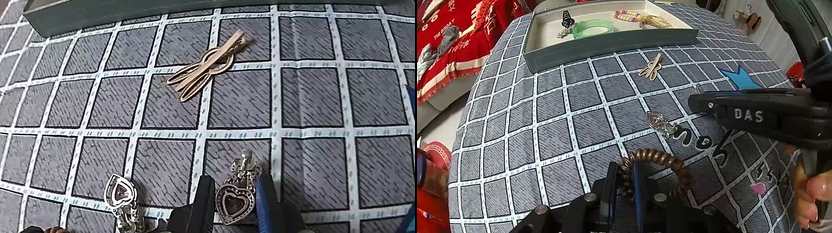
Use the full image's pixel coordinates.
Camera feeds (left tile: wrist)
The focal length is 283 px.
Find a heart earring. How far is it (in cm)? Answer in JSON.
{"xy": [237, 202], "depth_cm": 12.7}
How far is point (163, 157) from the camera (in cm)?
14.7
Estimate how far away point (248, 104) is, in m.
0.15
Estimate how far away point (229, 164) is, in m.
0.14
